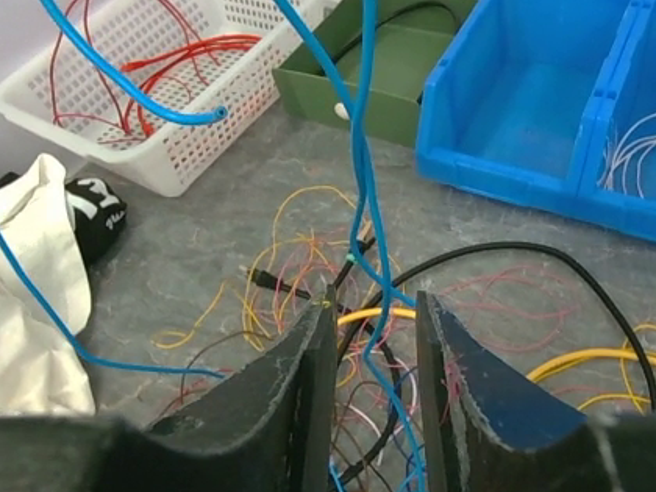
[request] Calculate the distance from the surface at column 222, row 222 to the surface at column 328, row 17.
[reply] 0.283 meters
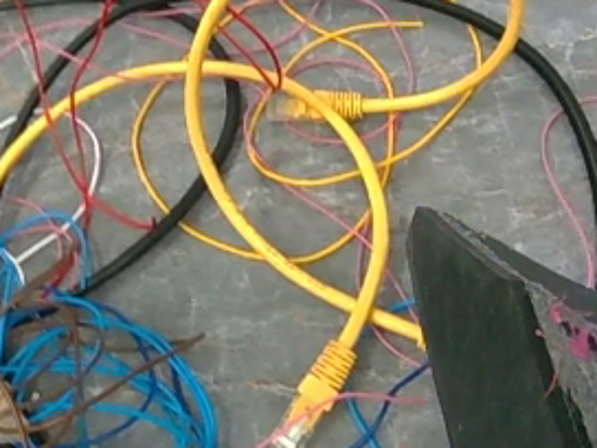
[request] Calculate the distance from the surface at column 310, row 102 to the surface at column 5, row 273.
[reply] 0.155 meters
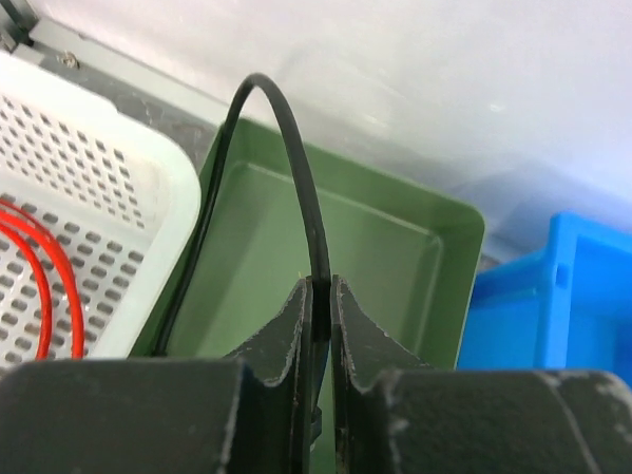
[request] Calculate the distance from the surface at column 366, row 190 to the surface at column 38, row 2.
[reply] 0.293 meters
